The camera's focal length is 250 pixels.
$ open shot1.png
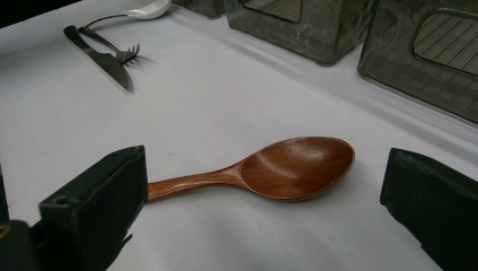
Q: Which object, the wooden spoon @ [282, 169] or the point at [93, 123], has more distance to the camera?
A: The point at [93, 123]
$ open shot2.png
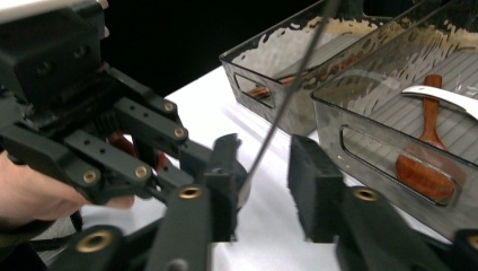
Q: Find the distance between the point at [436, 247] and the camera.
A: Approx. 6.3 cm
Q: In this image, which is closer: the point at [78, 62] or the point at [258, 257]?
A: The point at [78, 62]
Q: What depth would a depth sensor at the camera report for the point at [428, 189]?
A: Approx. 17.8 cm
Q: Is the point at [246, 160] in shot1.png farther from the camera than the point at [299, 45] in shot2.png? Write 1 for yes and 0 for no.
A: 0
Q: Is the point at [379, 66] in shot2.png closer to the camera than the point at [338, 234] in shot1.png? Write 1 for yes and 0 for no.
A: 0
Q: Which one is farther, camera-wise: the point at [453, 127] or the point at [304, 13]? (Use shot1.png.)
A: The point at [304, 13]
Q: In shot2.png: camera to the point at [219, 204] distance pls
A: Approx. 8.2 cm
